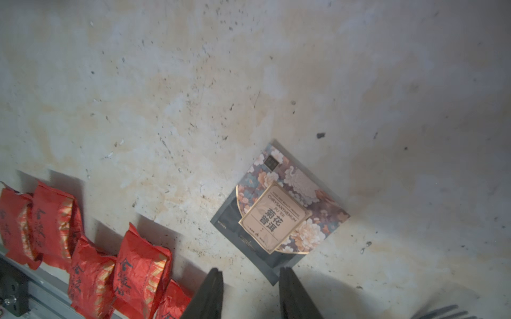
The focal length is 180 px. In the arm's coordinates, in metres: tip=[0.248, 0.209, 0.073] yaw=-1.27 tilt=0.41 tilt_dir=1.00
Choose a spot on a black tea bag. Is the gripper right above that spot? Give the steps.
Black tea bag: at (279, 212)
Where the gripper would land: (271, 222)
Offset right in the image ≈ 0.006 m
Offset up in the image ≈ 0.009 m
Image right, in the arm's axes = (cos(yaw), sin(yaw)) = (cos(-1.27), sin(-1.27)) = (0.296, -0.955)
Image up, in the arm's axes = (-sin(yaw), cos(yaw)) = (0.955, 0.296)
Move = offset right × image right + offset up × image up = 0.006 × (0.296, -0.955) + 0.009 × (0.955, 0.296) = (0.010, -0.003) m
New position = tip + move = (0.248, 0.209) + (0.010, -0.003) = (0.258, 0.206) m
Length of the move = √(0.010² + (-0.003)²) = 0.010 m
Lined up (within 0.02 m)? 0.010 < 0.02, so yes
